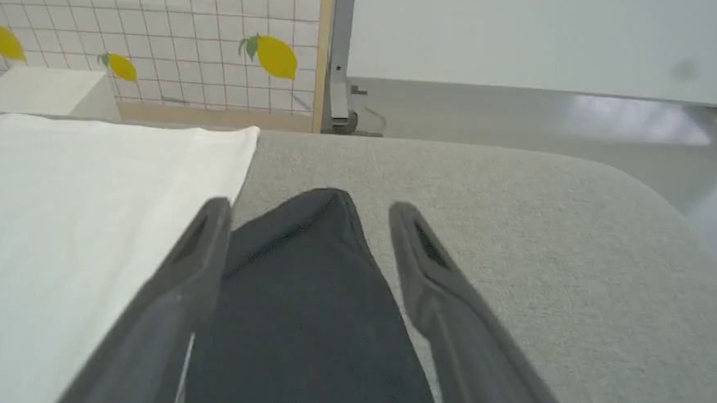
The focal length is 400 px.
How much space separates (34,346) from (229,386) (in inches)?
4.05

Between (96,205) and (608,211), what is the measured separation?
0.378m

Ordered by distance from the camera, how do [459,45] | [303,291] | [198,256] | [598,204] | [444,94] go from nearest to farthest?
[198,256] < [303,291] < [598,204] < [459,45] < [444,94]

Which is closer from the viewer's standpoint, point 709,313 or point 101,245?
point 101,245

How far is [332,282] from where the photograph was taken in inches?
9.29

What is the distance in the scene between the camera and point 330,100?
911 mm

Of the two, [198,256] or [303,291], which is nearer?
[198,256]

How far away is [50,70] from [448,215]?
906mm

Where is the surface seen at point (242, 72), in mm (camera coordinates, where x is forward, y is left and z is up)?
(790, 237, 267)

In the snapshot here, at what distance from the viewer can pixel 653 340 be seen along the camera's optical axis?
0.253 metres

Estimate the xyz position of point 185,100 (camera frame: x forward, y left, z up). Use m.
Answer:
(0.831, 0.379, 0.222)

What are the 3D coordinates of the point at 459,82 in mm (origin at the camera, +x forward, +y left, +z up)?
(1020, -246, 293)

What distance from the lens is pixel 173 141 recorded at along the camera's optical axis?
1.055 feet

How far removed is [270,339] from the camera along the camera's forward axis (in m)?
0.206

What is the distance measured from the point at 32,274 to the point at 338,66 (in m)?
0.840

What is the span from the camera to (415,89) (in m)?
1.115

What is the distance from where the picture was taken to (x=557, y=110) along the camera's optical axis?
3.743ft

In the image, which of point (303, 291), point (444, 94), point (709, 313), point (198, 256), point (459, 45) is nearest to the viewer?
point (198, 256)

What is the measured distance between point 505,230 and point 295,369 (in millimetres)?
177

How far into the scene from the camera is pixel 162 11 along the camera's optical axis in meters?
0.692

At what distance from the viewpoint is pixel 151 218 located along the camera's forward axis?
0.830 ft

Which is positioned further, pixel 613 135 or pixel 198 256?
pixel 613 135

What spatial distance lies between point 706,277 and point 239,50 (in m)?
0.738
